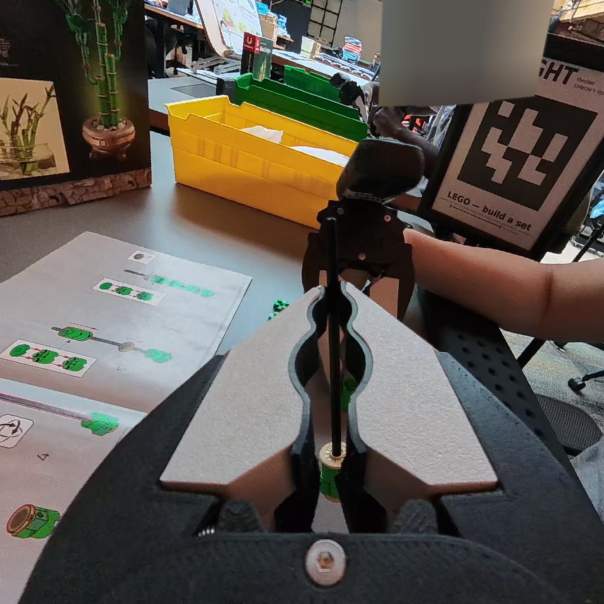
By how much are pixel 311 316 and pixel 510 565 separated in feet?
0.257

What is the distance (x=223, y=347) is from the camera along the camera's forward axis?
0.303 metres

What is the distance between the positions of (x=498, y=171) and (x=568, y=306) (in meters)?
0.321

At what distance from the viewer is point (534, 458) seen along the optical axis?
0.203ft

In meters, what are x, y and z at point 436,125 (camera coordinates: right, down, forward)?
(0.435, -0.549, 1.079)

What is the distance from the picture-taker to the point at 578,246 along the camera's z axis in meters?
3.634

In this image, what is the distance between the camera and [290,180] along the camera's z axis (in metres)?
0.508

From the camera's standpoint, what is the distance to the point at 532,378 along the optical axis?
5.112ft

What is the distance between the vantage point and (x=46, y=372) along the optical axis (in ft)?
0.799

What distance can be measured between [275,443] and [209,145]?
1.686 ft

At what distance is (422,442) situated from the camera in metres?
0.068

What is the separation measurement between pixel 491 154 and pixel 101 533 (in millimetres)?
695

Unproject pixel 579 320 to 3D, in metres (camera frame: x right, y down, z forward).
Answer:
(0.312, 0.021, 0.356)

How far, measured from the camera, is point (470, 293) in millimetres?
389

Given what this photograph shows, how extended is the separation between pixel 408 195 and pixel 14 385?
0.760m

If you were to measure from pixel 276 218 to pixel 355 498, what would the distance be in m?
0.424

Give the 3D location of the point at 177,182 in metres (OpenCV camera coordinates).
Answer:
(-0.178, -0.177, 0.556)

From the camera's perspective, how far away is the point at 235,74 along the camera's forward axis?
1.504 m
